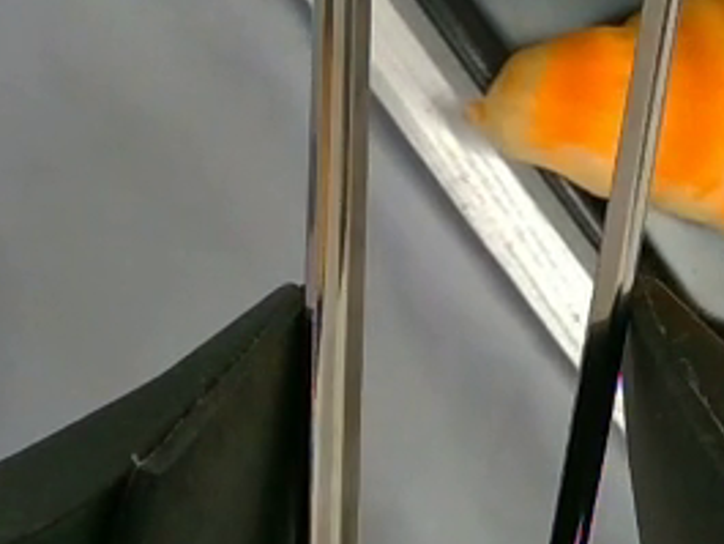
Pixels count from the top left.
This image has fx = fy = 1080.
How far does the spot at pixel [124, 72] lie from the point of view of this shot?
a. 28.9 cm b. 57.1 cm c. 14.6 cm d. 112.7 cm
a
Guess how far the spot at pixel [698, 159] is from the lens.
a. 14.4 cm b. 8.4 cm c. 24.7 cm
c
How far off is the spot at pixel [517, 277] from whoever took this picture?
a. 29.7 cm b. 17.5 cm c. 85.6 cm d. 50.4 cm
a
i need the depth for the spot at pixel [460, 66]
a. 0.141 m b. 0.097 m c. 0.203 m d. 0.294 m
d
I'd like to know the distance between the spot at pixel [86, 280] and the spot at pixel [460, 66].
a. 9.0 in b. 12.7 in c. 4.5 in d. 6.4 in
c
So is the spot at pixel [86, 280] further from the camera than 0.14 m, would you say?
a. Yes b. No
a
